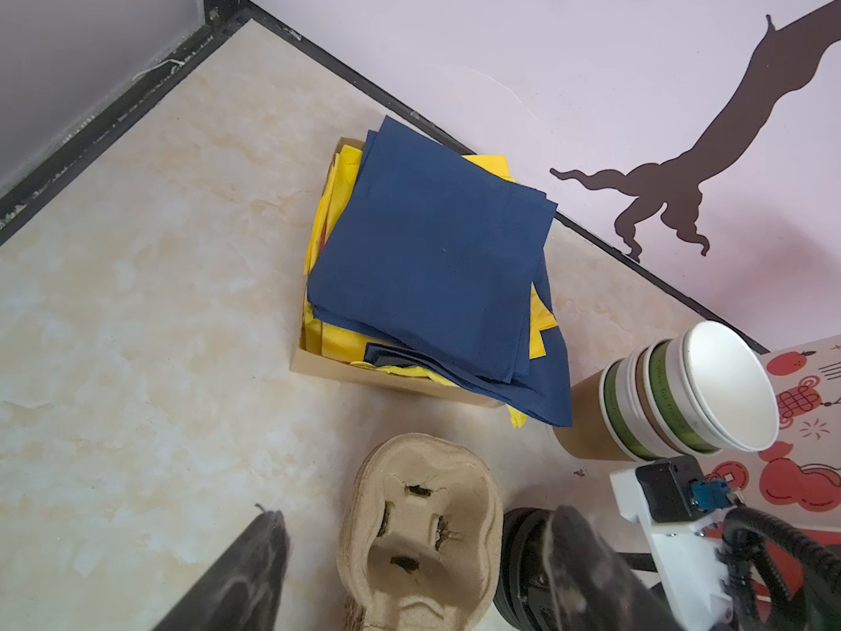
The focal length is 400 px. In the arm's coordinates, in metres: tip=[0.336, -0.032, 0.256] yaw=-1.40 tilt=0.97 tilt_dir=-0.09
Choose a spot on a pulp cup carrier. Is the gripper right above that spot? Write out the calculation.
Pulp cup carrier: at (417, 554)
Where the gripper would land: (297, 523)
Gap right in the picture ≈ 0.083 m
Gap up in the picture ≈ -0.019 m
Picture right, in the arm's axes = (cos(yaw), sin(yaw)) = (cos(-1.40), sin(-1.40)) = (0.170, -0.985)
Picture up, in the arm's axes = (-sin(yaw), cos(yaw)) = (0.985, 0.170)
Move = gap right · picture right + gap up · picture up = 0.083 · (0.170, -0.985) + (-0.019) · (0.985, 0.170) = (-0.005, -0.085) m
New position = tip + move = (0.336, -0.032) + (-0.005, -0.085) = (0.331, -0.117) m
Distance to move = √((-0.005)² + (-0.085)²) = 0.085 m
Lined up (within 0.02 m)? 0.085 ≥ 0.02, so no
